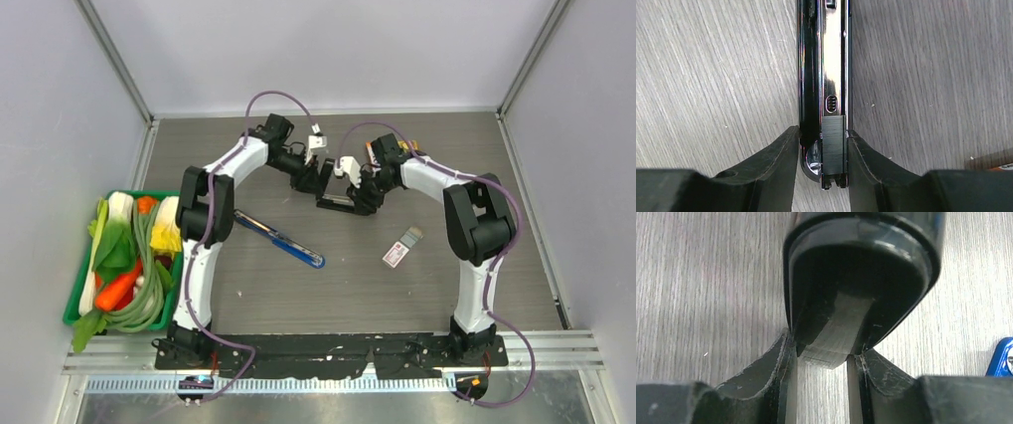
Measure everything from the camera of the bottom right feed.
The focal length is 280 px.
Tell me the sideways distance I'd have to cover to line up with the stapler at (863, 216). (Unit: inches)
Answer:
0.4 in to the right, approximately.
